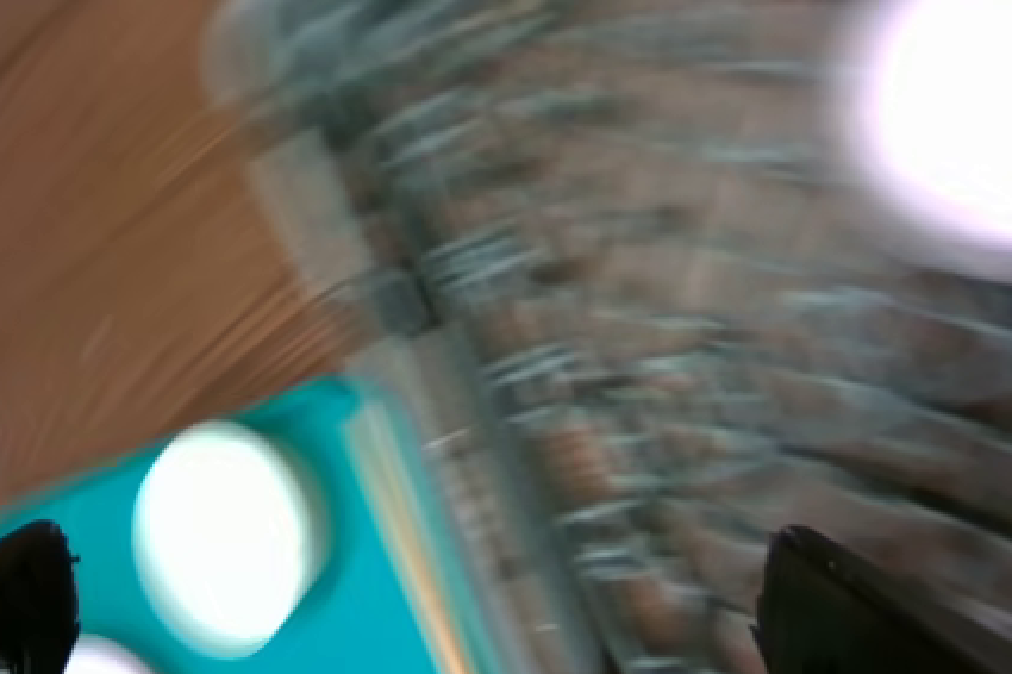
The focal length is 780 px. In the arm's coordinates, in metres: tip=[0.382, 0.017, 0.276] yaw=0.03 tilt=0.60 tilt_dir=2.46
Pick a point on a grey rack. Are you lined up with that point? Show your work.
Grey rack: pixel (684, 334)
Going straight down, the gripper lands at: (708, 336)
Gap right in the image ≈ -0.010 m
Gap up in the image ≈ 0.000 m
Image right, in the arm's axes = (cos(yaw), sin(yaw)) = (cos(0.03), sin(0.03)) = (1.000, 0.030)
Image up, in the arm's axes = (-sin(yaw), cos(yaw)) = (-0.030, 1.000)
Move = gap right * image right + gap up * image up = -0.010 * (1.000, 0.030) + 0.000 * (-0.030, 1.000) = (-0.010, 0.000) m
Target = tip + move = (0.382, 0.017) + (-0.010, 0.000) = (0.372, 0.017) m
Distance to move = sqrt((-0.010)^2 + 0.000^2) = 0.010 m
Lined up (within 0.02 m)? 0.010 < 0.02, so yes
